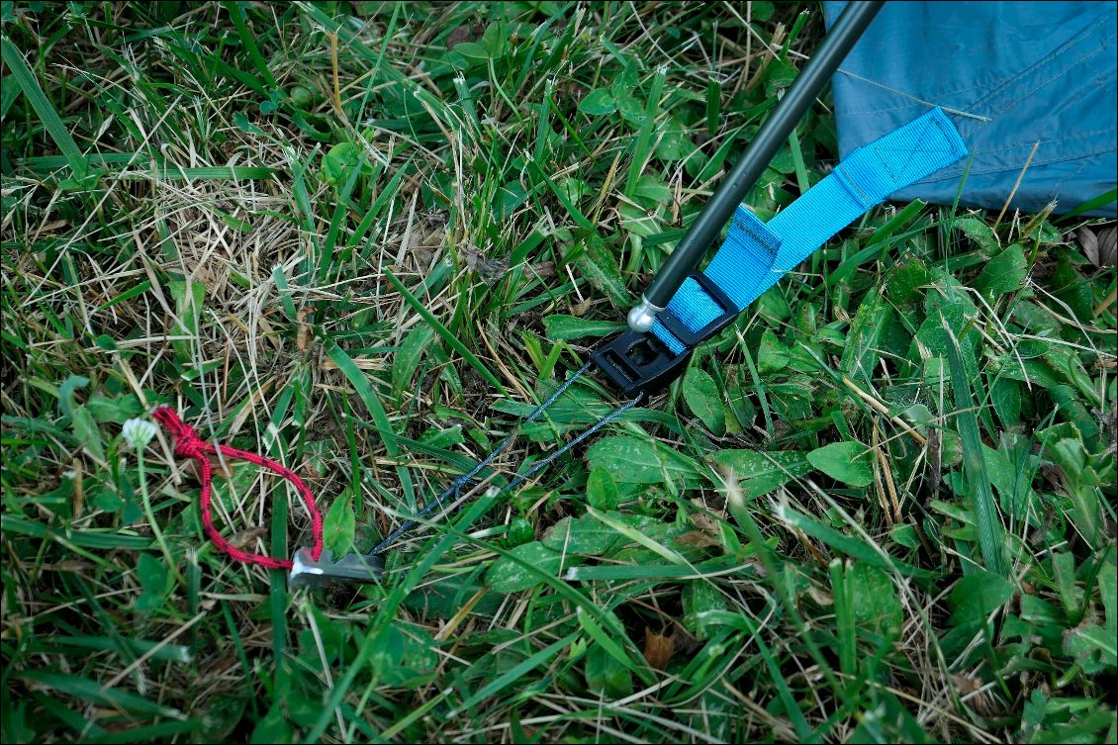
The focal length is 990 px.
**Question:** Not the length, the width: how wide is the blue webbing strap in m? Answer in JSON.
**Answer:** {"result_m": 0.021}

**Question:** width of the blade of grass located at (977, 463) in m? Answer in JSON.
**Answer:** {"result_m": 0.008}

**Question:** What is the depth value of the blue webbing strap in m? Answer in JSON.
**Answer:** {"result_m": 0.407}

**Question:** Length of the knotted red cord in m? Answer in JSON.
**Answer:** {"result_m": 0.077}

**Question:** Pick the larger object: the blue webbing strap or the blade of grass located at (977, 463). Answer in JSON.
**Answer:** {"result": "blue webbing strap"}

**Question:** Need the black plastic buckle's length. I need it in m. Answer in JSON.
**Answer:** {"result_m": 0.057}

